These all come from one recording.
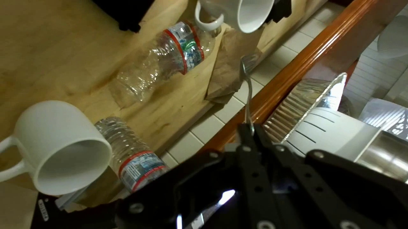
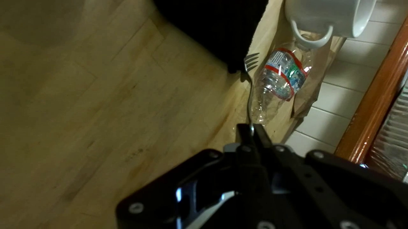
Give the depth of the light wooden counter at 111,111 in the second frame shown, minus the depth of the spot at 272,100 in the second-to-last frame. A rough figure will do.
-25 cm.
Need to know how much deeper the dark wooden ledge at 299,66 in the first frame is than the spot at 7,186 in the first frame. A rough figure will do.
About 14 cm.
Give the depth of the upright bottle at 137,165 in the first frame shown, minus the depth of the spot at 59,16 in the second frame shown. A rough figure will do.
17 cm.
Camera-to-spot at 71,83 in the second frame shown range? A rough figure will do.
About 17 cm.
